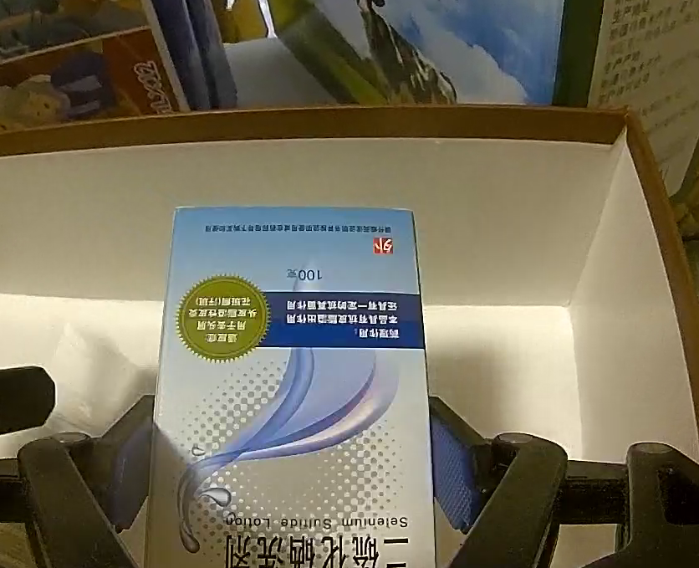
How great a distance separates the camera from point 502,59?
194 millimetres

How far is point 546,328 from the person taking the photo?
272 mm

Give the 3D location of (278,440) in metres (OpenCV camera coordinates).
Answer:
(-0.014, 0.031, 0.122)

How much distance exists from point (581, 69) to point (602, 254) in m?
0.075

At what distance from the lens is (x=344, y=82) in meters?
0.342

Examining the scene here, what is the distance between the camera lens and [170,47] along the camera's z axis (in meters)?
0.247

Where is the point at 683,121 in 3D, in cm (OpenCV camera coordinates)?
(14.6, -6.8, 23.8)

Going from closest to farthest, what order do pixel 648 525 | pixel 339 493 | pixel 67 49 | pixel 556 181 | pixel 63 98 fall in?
pixel 648 525 < pixel 339 493 < pixel 556 181 < pixel 67 49 < pixel 63 98

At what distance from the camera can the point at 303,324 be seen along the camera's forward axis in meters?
0.133

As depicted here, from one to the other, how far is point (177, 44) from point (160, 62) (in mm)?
11

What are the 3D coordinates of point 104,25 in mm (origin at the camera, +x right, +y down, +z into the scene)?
(-101, -108, 230)

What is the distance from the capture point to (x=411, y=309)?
0.136 metres

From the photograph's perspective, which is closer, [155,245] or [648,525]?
[648,525]

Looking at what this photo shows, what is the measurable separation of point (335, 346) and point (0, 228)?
0.204m

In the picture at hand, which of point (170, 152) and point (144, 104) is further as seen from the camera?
point (144, 104)

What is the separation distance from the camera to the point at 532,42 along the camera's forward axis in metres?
0.175

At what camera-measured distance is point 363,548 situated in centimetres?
11.4

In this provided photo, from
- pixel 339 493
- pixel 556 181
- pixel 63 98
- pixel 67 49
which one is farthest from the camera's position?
pixel 63 98

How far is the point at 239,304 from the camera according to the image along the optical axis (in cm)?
13.4

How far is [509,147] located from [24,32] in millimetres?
202

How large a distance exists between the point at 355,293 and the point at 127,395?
0.579 ft

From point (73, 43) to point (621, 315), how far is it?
0.242 m

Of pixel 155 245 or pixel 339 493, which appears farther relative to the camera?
pixel 155 245
